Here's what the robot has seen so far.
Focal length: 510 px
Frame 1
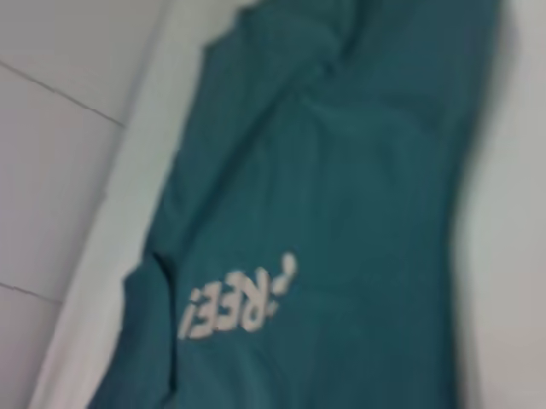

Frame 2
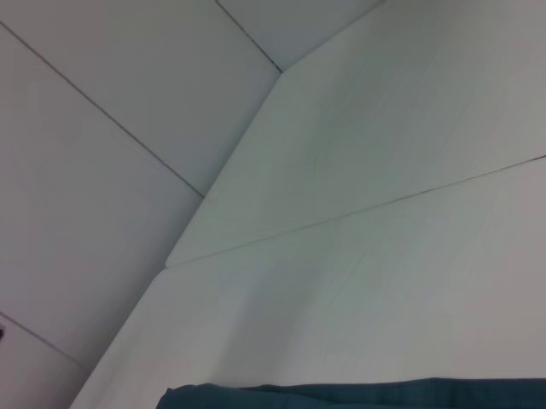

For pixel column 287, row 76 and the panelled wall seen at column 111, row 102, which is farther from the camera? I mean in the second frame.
pixel column 287, row 76

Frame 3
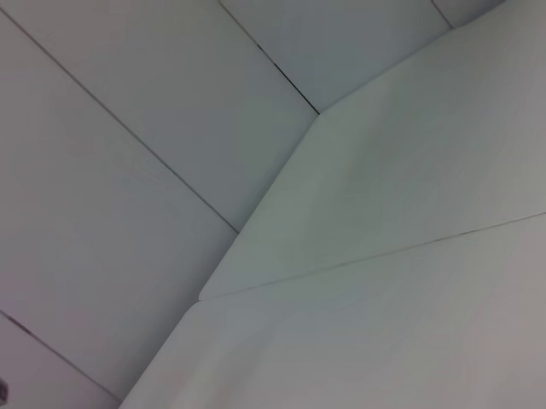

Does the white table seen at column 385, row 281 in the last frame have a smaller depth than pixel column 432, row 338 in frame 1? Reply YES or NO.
NO

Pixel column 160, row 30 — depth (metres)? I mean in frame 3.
1.064 m

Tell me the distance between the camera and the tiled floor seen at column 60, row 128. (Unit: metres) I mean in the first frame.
1.087 m

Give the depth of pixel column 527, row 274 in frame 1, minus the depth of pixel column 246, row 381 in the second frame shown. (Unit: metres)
-0.237 m

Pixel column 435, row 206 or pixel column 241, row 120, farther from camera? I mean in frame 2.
pixel column 241, row 120

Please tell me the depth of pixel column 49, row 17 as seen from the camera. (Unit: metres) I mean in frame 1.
1.102 m

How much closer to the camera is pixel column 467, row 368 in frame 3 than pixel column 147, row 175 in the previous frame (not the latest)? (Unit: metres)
0.649 m

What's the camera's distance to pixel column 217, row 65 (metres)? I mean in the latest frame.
1.131 m

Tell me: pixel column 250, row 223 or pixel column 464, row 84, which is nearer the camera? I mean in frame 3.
pixel column 464, row 84

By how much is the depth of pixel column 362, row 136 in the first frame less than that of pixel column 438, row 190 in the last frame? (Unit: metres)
0.172 m

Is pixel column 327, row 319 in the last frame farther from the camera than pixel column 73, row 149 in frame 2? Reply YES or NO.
NO

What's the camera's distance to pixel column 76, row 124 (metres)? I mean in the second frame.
0.951 m

